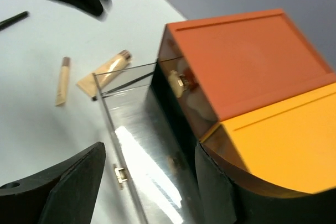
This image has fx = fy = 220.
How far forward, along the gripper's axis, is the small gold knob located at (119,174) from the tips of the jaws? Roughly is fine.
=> 6 cm
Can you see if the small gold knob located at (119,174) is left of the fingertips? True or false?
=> true
